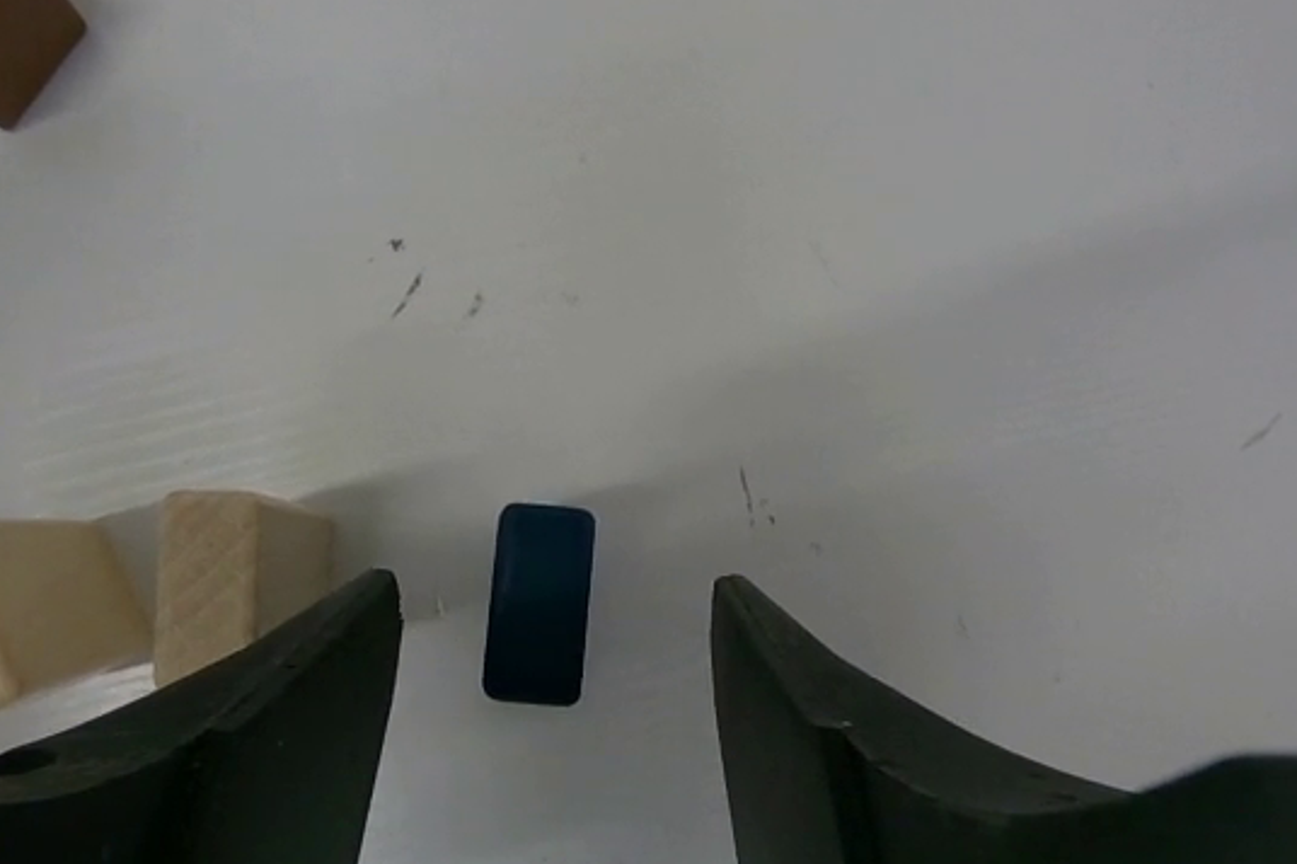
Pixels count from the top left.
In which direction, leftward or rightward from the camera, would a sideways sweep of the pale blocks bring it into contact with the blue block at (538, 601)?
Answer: rightward
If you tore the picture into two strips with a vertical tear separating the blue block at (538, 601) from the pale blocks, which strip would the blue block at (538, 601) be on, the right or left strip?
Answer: right
